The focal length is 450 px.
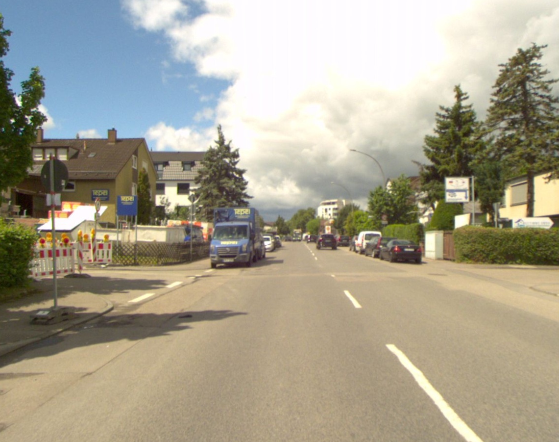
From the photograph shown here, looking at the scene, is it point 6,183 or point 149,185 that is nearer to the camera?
point 6,183

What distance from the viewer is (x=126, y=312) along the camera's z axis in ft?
33.1

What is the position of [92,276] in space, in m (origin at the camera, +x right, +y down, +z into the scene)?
(-7.05, 2.13, 17.14)

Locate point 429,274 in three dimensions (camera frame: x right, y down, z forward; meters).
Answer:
(6.11, 2.19, 17.76)

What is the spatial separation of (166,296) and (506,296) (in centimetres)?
931

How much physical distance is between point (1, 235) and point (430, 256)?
75.3 ft

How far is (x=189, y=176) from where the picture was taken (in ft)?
182

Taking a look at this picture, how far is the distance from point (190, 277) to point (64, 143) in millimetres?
33319

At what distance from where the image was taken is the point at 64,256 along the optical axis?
1539 cm

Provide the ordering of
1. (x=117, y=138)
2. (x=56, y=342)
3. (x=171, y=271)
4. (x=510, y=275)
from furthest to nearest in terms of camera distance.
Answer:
(x=117, y=138), (x=171, y=271), (x=510, y=275), (x=56, y=342)

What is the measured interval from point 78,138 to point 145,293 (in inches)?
1504

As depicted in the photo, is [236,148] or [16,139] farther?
[236,148]

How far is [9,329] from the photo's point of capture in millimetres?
8015

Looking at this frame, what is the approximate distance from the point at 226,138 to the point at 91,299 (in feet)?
119

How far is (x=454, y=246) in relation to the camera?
24350mm

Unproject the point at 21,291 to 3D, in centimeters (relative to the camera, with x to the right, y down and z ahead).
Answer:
(-636, 175, 1120)

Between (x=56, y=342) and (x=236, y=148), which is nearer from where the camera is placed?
(x=56, y=342)

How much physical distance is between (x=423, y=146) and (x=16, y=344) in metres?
29.3

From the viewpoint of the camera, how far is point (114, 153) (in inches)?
1653

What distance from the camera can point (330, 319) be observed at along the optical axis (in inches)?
338

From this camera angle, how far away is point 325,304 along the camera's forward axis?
10.2 meters

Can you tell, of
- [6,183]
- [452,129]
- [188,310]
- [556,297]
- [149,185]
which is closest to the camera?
[188,310]

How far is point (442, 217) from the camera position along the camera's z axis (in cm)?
2793
